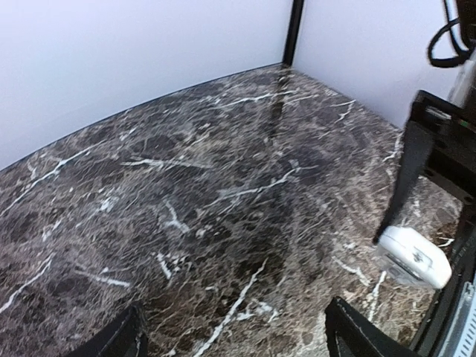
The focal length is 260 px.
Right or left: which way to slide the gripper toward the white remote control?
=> right
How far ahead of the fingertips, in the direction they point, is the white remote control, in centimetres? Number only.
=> 1.8
